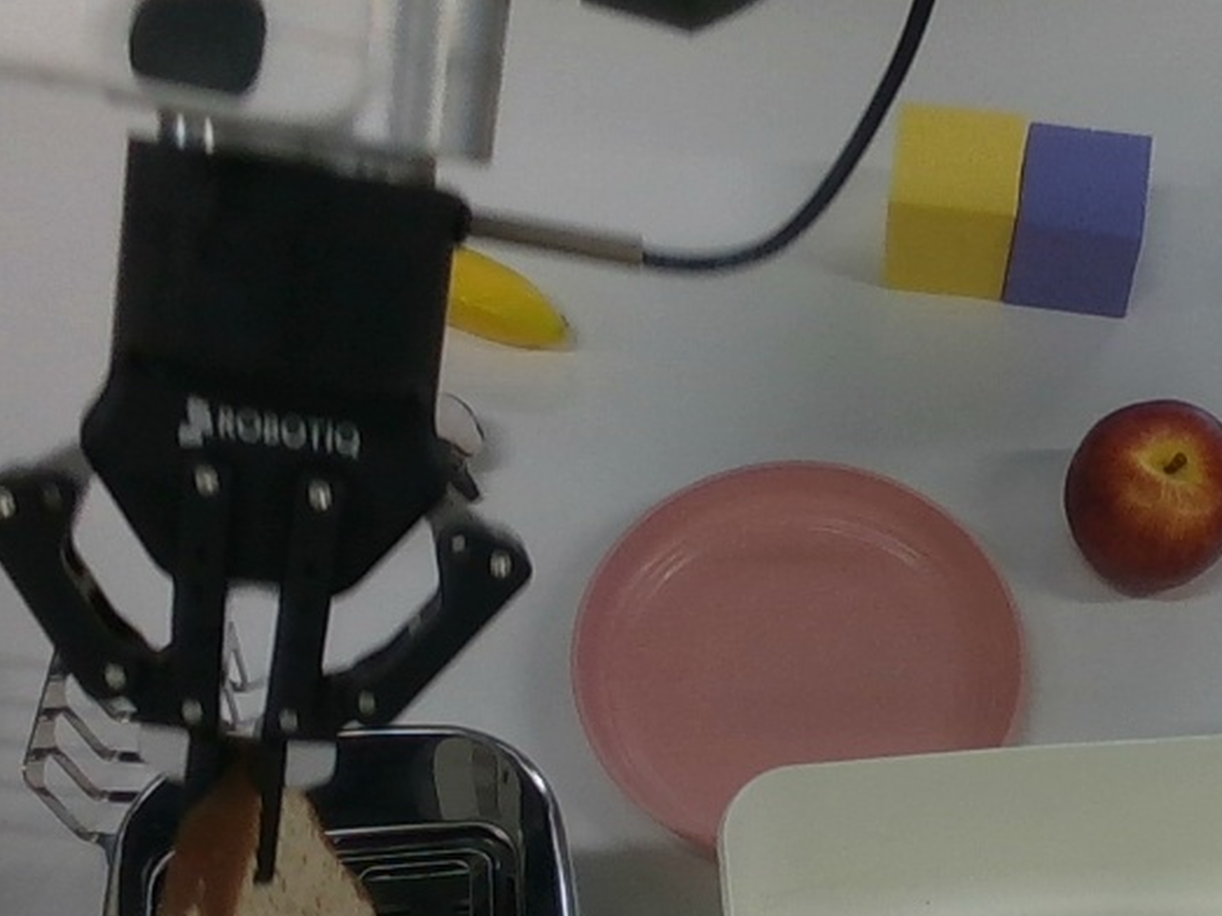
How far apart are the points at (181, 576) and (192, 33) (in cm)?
12.7
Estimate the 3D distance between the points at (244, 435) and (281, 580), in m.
0.035
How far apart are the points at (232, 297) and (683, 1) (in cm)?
17.6
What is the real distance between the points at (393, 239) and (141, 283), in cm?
5.7
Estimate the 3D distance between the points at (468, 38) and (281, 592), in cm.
13.9
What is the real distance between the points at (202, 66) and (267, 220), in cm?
4.1
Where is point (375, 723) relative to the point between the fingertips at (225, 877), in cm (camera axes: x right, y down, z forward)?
4.0, -3.8, -1.4
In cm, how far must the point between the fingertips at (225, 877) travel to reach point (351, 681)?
5.9
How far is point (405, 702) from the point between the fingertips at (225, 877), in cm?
6.6
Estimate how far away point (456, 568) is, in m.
0.506
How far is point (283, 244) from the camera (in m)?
0.455
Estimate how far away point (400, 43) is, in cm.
44.9
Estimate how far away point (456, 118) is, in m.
0.466
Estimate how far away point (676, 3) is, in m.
0.566
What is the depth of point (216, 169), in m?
0.452
